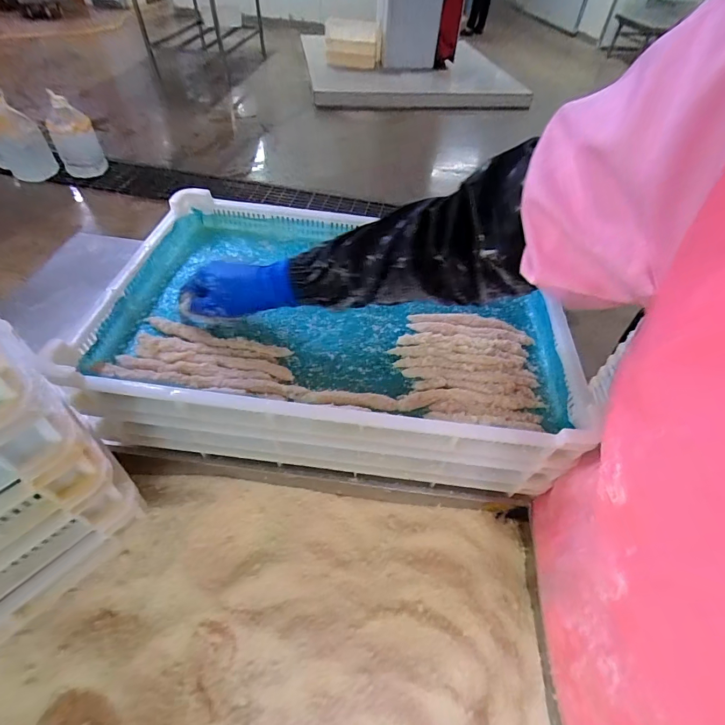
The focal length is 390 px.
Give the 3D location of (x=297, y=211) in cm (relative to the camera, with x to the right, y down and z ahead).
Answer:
(-10.6, -24.6, 64.2)

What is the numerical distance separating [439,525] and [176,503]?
0.345m

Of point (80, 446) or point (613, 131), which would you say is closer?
point (613, 131)

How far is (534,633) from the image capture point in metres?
0.438

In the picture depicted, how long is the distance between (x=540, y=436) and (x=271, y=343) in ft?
1.082

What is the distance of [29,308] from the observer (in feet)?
2.389

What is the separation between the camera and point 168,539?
1.598ft

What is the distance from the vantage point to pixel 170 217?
61.8 centimetres

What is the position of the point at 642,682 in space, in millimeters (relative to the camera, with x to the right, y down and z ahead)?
(159, 182, 223)

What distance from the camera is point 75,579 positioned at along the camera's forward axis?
1.312ft

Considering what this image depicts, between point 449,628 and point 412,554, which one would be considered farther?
point 412,554

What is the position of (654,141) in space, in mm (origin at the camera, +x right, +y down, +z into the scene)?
(157, -119, 211)

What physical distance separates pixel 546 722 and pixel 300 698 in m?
0.248

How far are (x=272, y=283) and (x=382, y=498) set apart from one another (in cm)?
31.9

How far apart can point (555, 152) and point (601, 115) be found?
3.3 cm

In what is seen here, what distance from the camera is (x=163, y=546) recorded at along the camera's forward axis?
0.485 m

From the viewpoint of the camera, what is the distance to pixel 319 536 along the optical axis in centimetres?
51.6

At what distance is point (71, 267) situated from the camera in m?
0.844

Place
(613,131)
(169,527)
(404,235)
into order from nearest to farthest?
(613,131) < (404,235) < (169,527)

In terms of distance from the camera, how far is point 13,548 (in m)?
0.335

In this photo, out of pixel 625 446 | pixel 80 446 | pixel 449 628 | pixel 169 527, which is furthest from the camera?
pixel 169 527

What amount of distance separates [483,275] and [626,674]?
1.020ft

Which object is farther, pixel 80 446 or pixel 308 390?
pixel 308 390
